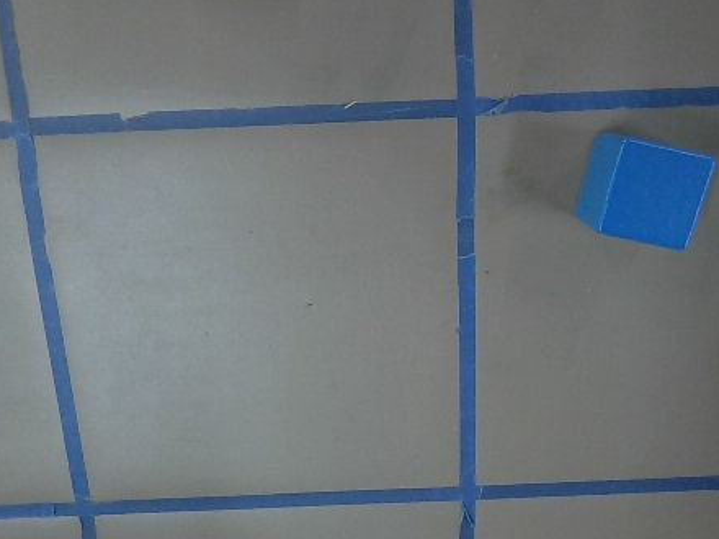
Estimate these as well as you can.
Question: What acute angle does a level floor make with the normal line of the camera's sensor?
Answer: 76 degrees

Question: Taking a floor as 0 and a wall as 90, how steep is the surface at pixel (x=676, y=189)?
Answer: 1 degree

